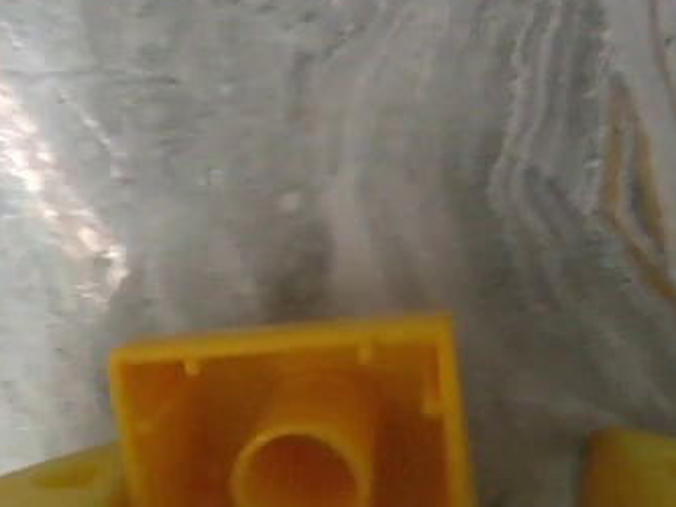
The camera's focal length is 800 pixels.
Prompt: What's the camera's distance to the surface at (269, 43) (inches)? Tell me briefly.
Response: 3.5 inches.

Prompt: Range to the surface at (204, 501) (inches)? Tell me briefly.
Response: Somewhere near 3.6 inches.

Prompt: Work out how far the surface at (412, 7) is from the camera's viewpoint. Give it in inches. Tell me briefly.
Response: 3.4 inches.

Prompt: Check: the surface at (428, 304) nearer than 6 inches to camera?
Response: yes

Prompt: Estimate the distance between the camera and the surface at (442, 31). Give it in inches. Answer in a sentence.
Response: Its depth is about 3.4 inches.

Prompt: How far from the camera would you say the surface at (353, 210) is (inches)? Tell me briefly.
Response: Looks like 3.6 inches.

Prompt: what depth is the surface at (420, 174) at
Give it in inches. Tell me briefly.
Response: Roughly 3.5 inches from the viewpoint.

